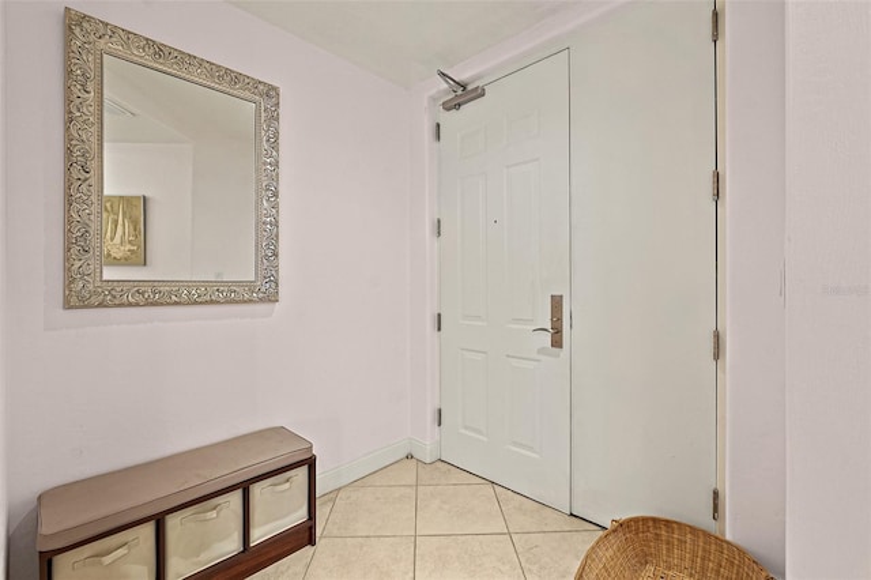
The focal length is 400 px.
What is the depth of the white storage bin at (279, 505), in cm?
166.5
